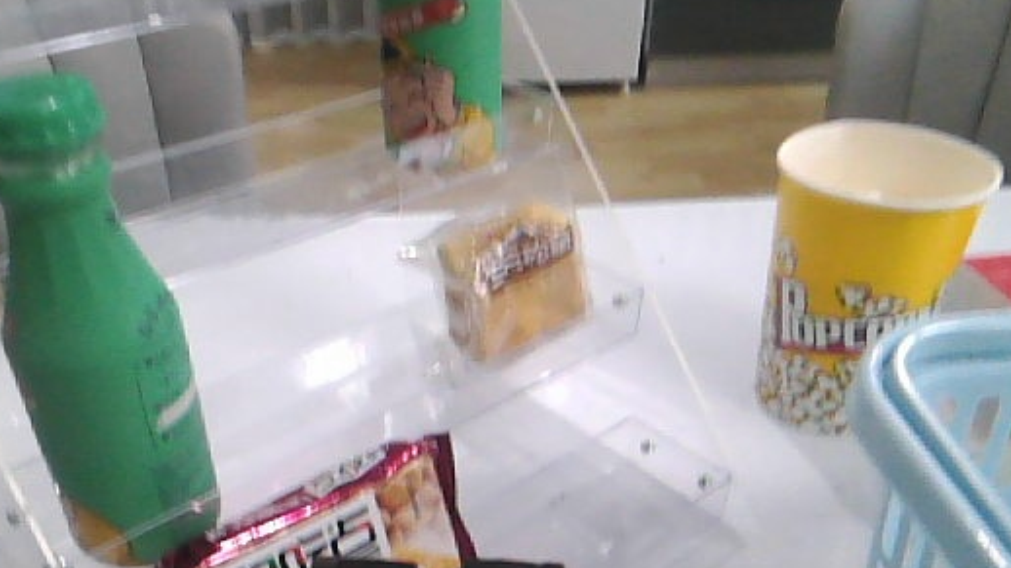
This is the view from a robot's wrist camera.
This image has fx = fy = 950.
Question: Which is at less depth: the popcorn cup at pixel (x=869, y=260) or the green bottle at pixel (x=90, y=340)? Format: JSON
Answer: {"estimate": "green bottle"}

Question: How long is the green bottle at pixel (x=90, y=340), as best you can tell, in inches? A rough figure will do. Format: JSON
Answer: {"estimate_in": 7}

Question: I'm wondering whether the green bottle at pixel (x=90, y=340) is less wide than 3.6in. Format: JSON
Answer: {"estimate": true}

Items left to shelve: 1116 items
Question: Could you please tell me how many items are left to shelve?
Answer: 1116 items

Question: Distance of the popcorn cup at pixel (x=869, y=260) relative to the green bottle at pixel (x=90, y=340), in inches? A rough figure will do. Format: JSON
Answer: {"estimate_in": 16}

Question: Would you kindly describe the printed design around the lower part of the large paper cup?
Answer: It is printed with a pattern of popcorn pieces.

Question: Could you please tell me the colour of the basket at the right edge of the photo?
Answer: The basket is light blue.

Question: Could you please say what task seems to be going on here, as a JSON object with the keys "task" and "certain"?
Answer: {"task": "handling or arranging food and drink items on a clear display shelf", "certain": false}

